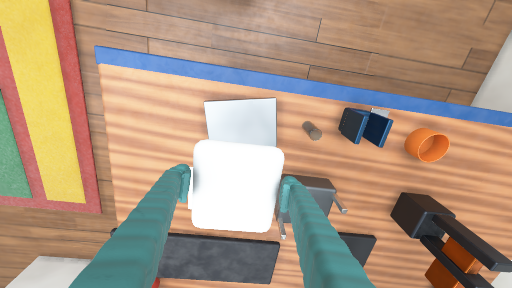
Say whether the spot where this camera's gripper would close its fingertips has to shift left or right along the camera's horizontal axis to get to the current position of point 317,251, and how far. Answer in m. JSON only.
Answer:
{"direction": "right", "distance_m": 0.063}

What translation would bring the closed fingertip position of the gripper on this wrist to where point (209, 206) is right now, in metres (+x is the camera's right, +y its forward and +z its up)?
(-0.039, 0.002, -0.030)

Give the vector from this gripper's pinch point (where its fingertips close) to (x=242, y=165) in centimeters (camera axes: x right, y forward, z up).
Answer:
(1.1, -2.0, 3.3)

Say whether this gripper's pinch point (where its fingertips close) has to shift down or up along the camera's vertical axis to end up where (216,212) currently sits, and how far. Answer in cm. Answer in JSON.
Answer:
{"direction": "down", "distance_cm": 4.0}

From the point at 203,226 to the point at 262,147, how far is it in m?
0.155

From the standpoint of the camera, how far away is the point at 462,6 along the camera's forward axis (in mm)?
1199

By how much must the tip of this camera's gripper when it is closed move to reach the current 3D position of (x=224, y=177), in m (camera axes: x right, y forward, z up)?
(-0.015, -0.014, 0.016)

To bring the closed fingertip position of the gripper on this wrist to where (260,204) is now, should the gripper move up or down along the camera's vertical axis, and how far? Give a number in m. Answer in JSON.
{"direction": "down", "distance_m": 0.028}

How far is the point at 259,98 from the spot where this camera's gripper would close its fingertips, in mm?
370

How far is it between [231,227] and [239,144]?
13.4 cm

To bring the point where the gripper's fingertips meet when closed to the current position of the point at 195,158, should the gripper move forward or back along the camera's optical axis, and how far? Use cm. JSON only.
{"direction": "back", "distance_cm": 2.1}

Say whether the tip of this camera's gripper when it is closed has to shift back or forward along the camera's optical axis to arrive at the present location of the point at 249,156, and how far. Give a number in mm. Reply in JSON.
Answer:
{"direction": "back", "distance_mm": 22}

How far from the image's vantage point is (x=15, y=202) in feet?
5.093

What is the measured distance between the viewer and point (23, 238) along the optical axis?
5.607ft

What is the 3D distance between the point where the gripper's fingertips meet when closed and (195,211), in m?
0.073

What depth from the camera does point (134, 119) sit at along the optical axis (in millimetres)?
629

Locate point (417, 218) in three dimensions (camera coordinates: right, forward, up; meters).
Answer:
(0.550, 0.687, -0.253)

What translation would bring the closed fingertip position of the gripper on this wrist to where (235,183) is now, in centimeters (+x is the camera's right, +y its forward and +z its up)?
(0.0, -1.0, 0.7)

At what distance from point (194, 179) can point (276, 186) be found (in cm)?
11.8

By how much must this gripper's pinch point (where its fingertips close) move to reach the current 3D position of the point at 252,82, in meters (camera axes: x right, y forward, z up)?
(0.019, 0.307, 0.246)
